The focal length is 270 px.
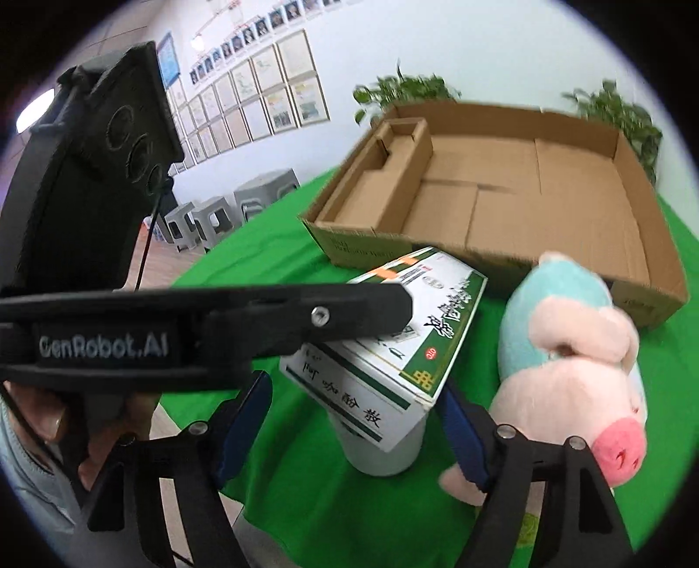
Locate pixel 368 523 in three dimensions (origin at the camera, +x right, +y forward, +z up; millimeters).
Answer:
(12, 130, -146)

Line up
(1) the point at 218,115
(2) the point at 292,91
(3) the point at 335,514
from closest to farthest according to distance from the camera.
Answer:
(3) the point at 335,514 → (2) the point at 292,91 → (1) the point at 218,115

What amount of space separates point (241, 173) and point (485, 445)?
7.220ft

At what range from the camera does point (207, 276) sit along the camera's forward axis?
0.426 meters

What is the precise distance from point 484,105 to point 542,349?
0.440 meters

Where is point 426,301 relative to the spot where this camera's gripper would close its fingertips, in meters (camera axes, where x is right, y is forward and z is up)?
(0.038, 0.006, 0.036)

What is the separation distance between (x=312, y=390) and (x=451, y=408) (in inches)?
2.18

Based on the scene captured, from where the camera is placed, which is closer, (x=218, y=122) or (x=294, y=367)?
(x=294, y=367)

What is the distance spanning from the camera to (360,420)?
9.6cm

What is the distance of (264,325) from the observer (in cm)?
6.6

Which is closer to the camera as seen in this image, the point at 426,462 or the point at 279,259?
the point at 426,462

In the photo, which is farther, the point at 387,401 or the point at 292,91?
the point at 292,91

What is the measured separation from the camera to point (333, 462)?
0.169 meters

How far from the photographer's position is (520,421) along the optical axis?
0.101 meters

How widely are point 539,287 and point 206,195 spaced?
273.0 centimetres

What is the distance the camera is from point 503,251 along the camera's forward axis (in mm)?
261

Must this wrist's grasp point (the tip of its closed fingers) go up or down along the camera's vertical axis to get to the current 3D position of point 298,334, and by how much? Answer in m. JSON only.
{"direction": "up", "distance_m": 0.027}

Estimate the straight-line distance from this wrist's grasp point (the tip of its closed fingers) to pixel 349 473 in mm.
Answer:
90

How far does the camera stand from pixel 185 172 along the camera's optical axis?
2082 millimetres

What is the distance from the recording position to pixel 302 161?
150.4cm

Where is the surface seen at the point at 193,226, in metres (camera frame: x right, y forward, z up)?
(-1.586, 2.274, 0.747)

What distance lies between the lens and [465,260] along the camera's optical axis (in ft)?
0.724

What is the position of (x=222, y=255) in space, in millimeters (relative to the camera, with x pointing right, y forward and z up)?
(-250, 472, 87)

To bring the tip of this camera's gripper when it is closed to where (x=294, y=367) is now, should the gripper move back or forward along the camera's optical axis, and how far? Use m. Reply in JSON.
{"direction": "back", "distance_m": 0.021}

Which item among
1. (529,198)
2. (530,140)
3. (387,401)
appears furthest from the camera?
(530,140)

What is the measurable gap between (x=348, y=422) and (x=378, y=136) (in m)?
0.400
